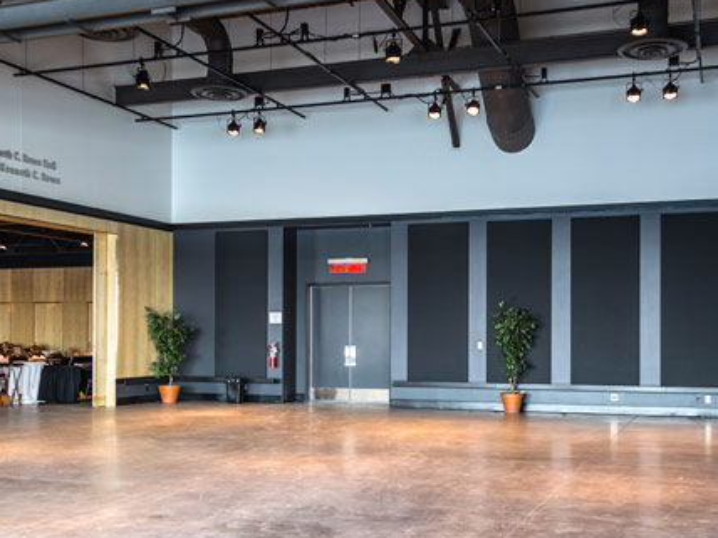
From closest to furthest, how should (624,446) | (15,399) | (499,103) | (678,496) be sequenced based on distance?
(678,496)
(624,446)
(499,103)
(15,399)

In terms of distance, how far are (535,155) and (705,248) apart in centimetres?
329

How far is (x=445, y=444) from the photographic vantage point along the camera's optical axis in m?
9.90

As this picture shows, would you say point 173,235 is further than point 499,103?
Yes

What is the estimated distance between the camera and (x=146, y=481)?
7.47 metres

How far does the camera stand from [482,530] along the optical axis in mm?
5459

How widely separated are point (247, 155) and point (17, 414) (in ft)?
21.2

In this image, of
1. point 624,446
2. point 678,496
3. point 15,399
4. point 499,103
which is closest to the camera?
point 678,496

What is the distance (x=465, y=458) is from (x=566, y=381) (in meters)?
5.75

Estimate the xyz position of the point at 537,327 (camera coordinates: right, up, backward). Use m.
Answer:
(3.15, -1.04, -14.20)

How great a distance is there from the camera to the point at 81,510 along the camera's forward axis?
626 centimetres

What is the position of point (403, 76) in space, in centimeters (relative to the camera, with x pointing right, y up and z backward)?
(71, 301, -1298)

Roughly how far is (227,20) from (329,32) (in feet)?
7.06

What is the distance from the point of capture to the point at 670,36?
10899 mm

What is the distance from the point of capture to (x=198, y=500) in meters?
6.60

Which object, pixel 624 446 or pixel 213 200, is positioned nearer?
pixel 624 446

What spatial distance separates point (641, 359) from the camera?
44.4 feet

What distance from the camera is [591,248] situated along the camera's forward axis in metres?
14.0

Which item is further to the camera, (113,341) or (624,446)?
(113,341)

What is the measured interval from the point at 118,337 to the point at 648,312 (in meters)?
9.60

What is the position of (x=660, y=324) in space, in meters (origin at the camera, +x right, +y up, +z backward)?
(5.08, -0.94, -13.49)

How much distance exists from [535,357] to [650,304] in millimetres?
2139

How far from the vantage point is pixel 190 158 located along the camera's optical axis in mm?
17009
